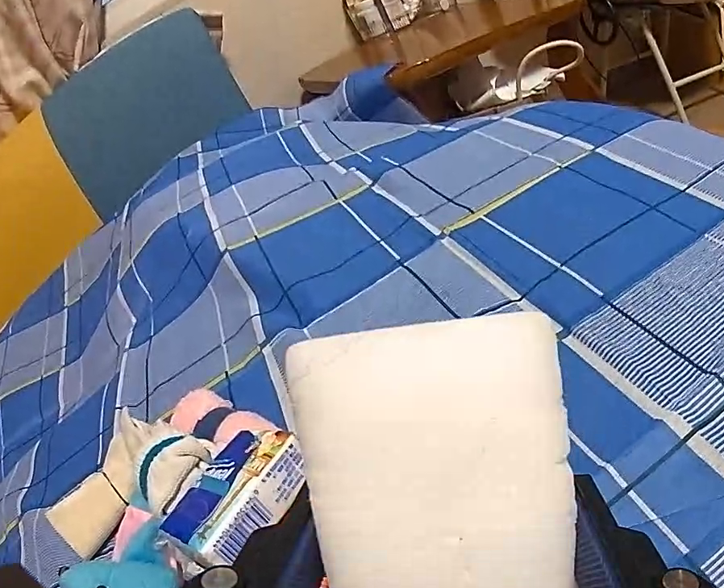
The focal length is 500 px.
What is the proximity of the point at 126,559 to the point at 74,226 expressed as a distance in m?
0.873

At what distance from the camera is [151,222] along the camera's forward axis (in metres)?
0.648

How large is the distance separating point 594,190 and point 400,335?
34.4cm

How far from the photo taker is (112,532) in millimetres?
321

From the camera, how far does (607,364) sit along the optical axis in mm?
249

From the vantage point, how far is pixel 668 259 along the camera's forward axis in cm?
28.5

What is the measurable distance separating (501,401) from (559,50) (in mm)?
1011

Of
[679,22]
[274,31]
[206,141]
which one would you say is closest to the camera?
[206,141]

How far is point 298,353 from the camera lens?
0.328 ft

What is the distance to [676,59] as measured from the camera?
1.440 m

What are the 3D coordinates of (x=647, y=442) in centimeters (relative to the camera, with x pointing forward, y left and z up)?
(20.0, -13.5, -6.9)

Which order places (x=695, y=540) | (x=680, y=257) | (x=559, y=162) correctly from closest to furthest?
(x=695, y=540), (x=680, y=257), (x=559, y=162)

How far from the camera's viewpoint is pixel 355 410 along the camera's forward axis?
0.096 metres

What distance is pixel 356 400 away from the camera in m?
0.096

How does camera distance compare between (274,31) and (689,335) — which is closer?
(689,335)

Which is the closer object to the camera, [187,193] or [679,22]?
[187,193]

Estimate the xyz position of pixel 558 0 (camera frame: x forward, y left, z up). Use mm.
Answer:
(922, -405, 684)

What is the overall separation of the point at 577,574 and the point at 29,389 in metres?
0.787

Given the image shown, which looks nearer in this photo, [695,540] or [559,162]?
[695,540]

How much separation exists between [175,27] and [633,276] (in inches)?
40.12

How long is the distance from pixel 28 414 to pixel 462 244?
2.115 ft

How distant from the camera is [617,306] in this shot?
0.276 m

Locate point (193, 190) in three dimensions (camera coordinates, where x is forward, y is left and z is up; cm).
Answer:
(67.0, 24.3, 14.9)
